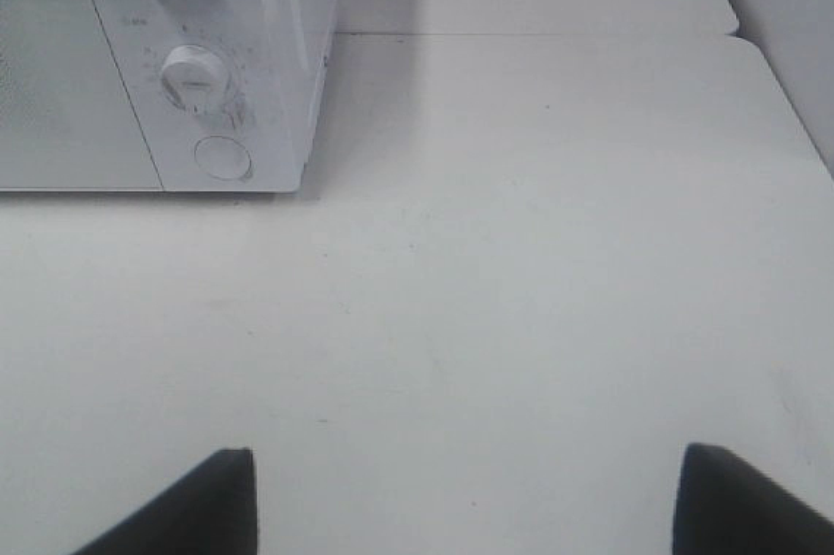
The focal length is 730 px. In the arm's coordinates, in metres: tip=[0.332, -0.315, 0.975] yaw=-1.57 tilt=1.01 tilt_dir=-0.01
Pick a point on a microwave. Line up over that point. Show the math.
Microwave: pixel (162, 82)
Spot straight below the gripper: below the picture
Gap right in the picture ≈ -0.166 m
Gap up in the picture ≈ 0.316 m
Picture right, in the arm's axes = (cos(yaw), sin(yaw)) = (cos(-1.57), sin(-1.57)) = (0.001, -1.000)
Picture up, in the arm's axes = (-sin(yaw), cos(yaw)) = (1.000, 0.001)
Move = gap right * picture right + gap up * picture up = -0.166 * (0.001, -1.000) + 0.316 * (1.000, 0.001) = (0.316, 0.166) m
Goal = tip + move = (0.332, -0.315) + (0.316, 0.166) = (0.648, -0.149) m
Length of the move = sqrt(0.316^2 + 0.166^2) = 0.357 m
Lined up to begin with (within 0.02 m)? 0.357 >= 0.02, so no
